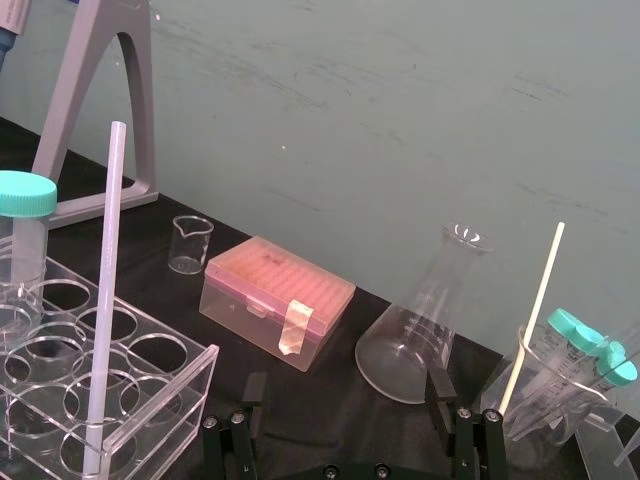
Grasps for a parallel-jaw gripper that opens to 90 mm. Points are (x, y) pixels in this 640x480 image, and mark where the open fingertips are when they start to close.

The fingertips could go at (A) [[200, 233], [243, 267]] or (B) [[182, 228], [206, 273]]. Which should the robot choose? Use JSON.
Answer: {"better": "B", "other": "slips"}

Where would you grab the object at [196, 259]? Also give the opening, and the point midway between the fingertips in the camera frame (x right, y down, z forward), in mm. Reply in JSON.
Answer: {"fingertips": [[158, 244], [218, 254]], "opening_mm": 60, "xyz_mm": [-139, 3, 404]}

